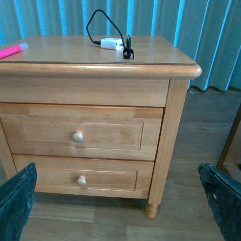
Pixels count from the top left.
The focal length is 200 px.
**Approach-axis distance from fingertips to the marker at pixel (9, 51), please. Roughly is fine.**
39 cm.

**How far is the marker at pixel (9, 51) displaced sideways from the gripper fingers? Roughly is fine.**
21 cm to the left.

